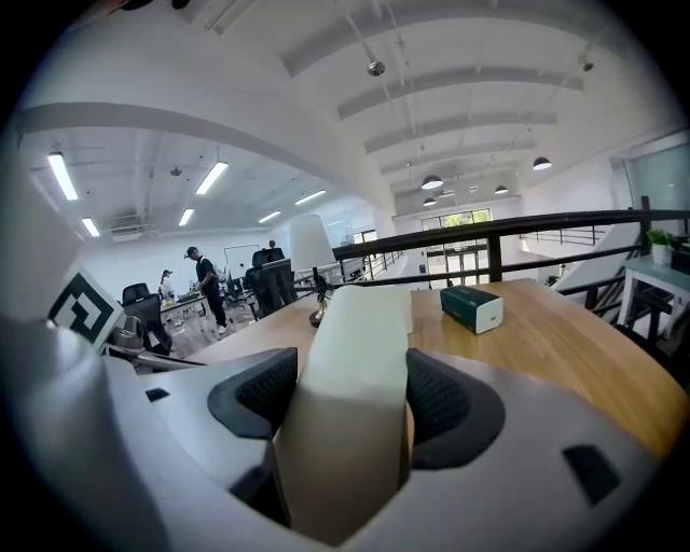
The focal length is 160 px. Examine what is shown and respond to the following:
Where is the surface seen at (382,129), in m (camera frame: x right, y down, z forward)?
(0.803, -3.317, 3.018)

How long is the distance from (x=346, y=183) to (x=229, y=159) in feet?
9.03

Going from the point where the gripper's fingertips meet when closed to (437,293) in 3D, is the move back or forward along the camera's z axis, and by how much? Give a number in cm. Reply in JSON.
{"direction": "forward", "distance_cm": 50.3}

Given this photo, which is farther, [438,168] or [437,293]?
[438,168]

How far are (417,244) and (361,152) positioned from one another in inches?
154.78

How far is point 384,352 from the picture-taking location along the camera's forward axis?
8.6cm

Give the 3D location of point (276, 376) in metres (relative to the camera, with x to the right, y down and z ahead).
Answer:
(-0.034, 0.051, 0.068)

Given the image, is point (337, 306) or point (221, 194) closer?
point (337, 306)

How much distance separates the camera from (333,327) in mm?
98

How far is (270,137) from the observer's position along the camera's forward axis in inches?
50.51

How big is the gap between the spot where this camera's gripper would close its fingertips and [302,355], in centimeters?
35.5

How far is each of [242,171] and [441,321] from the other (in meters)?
4.90

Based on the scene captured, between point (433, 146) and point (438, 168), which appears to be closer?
point (433, 146)

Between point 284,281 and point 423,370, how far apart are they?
1.35 metres

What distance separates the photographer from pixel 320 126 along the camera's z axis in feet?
6.84

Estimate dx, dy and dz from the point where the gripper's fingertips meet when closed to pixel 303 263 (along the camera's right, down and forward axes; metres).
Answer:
(-0.137, -0.083, 0.413)

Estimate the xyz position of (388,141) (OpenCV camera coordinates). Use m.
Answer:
(1.032, -3.292, 3.376)

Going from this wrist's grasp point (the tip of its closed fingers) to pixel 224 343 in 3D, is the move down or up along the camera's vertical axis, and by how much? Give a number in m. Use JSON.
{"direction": "down", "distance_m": 0.221}

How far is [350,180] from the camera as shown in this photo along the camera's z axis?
2930 mm

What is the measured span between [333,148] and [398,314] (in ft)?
10.44

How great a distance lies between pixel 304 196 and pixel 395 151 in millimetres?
3135

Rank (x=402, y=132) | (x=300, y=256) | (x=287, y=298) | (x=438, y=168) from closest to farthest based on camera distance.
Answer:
1. (x=300, y=256)
2. (x=287, y=298)
3. (x=402, y=132)
4. (x=438, y=168)

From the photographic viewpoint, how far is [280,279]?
1.30 metres

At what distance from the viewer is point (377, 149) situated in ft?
11.70

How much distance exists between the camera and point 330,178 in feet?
8.14

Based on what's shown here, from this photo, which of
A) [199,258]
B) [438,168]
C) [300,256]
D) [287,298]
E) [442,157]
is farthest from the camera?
[438,168]

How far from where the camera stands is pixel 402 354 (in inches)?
3.37
